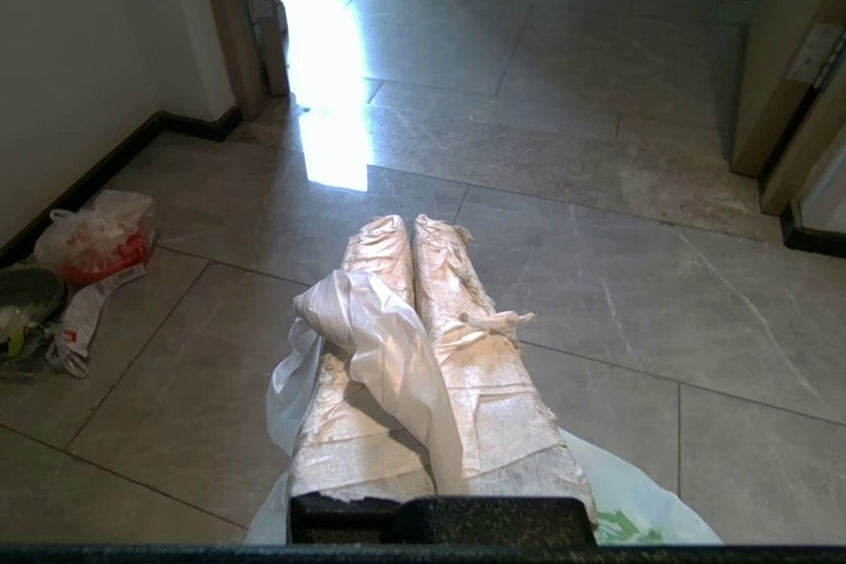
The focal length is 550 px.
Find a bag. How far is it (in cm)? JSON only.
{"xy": [97, 240], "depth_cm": 98.6}
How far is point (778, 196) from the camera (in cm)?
104.6
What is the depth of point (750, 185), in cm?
112.6
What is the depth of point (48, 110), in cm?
108.4
